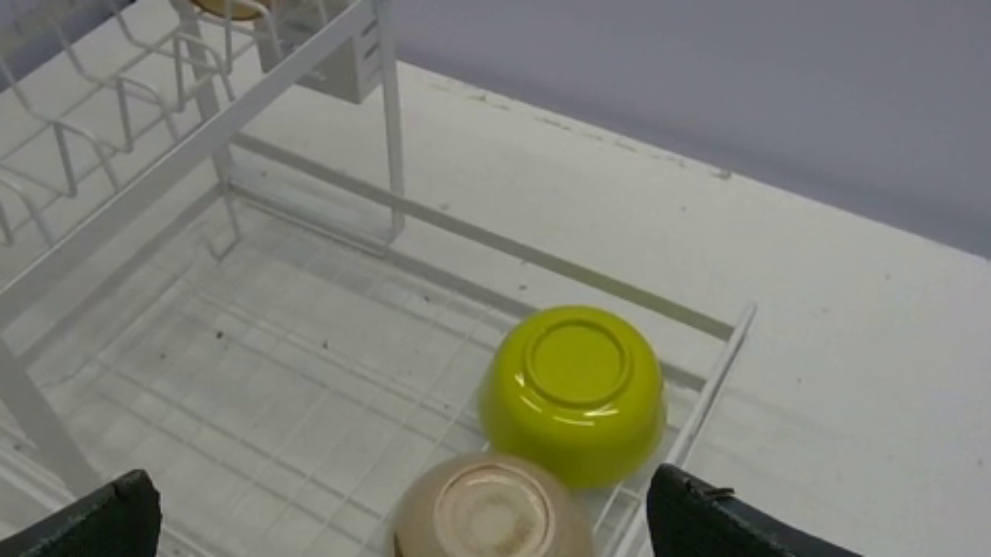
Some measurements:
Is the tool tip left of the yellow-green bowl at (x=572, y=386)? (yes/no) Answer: yes
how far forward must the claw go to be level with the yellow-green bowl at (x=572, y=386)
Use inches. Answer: Around 7.9 in forward.
